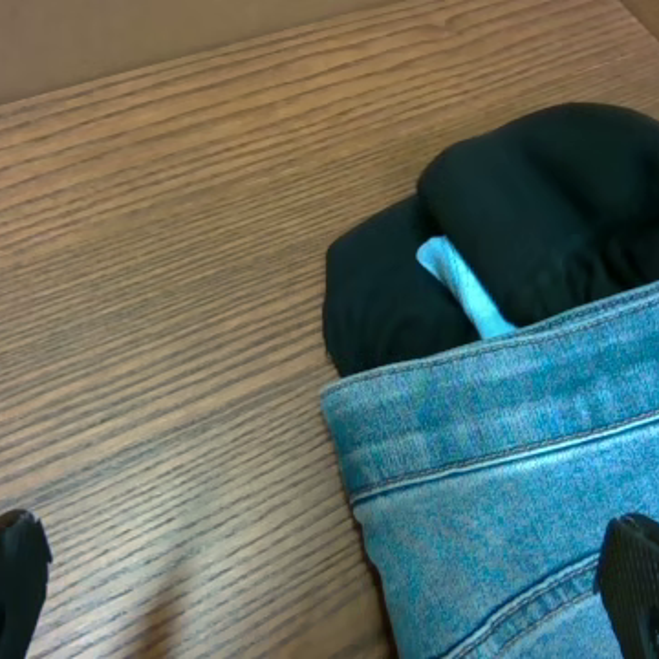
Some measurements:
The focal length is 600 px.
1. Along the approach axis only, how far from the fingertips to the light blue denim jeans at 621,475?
Around 2.8 inches.
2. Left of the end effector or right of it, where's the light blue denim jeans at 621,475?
Right.
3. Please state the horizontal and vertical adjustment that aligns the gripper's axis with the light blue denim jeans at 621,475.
Right: 3.5 inches, down: 1.7 inches.
